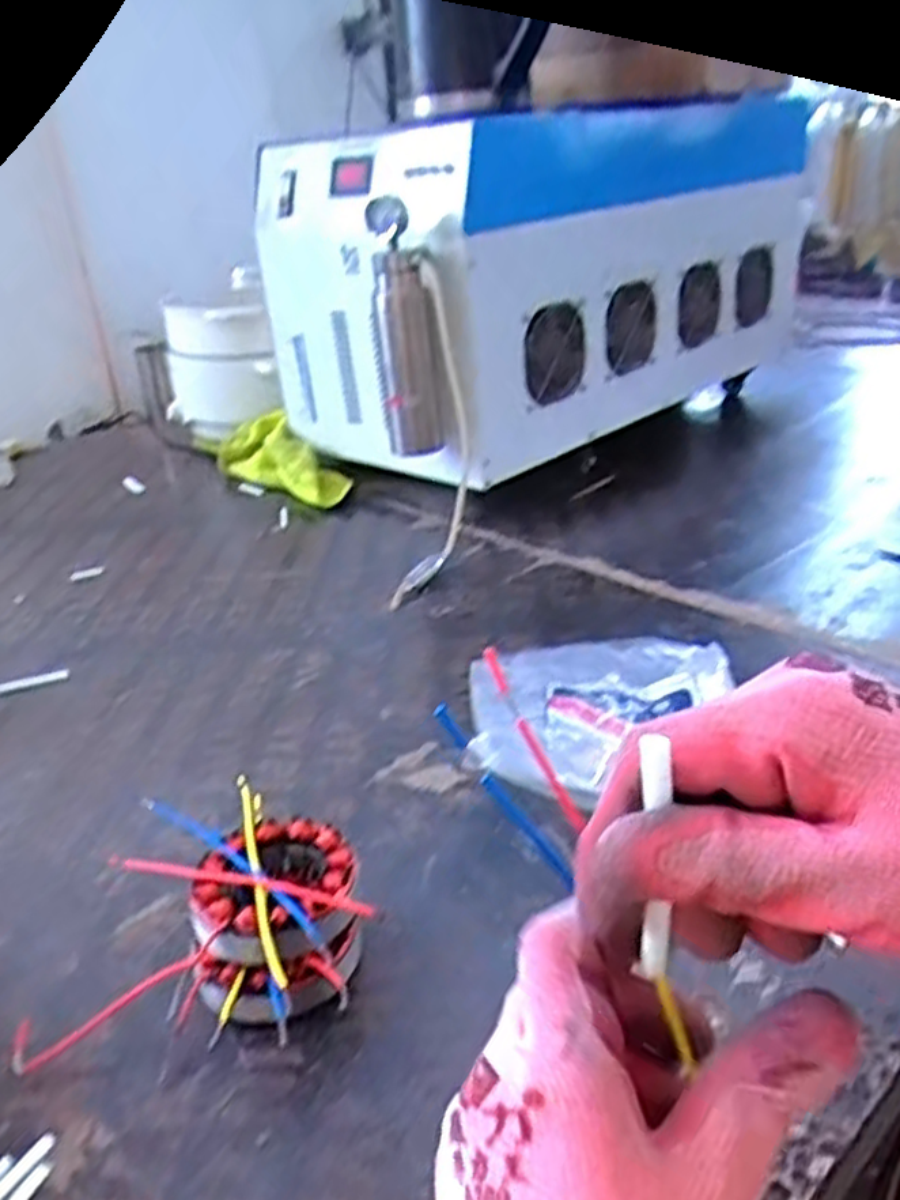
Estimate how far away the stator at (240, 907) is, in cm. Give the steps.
Opposite edges: (14, 1070), (346, 839)
Actual span ≈ 21.4 cm
Span in the image = √((346 − 14)² + (1070 − 839)²) = 404 px
Focal length ≈ 920 px
Distance = focal length × actual span / span in the image = 920 × 21.4 / 404 = 48.7 cm
